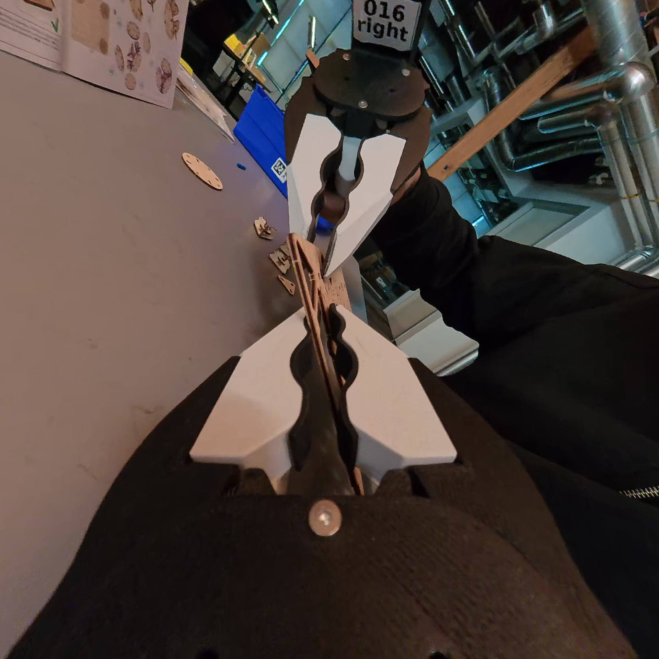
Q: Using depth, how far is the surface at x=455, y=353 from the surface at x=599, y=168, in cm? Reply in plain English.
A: Roughly 233.5 cm.
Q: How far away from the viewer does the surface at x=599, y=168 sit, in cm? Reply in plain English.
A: About 281.2 cm.
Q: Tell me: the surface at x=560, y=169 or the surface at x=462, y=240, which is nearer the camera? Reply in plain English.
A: The surface at x=462, y=240 is nearer the lens.
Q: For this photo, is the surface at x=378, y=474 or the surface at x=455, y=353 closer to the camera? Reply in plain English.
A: The surface at x=378, y=474, it seems.
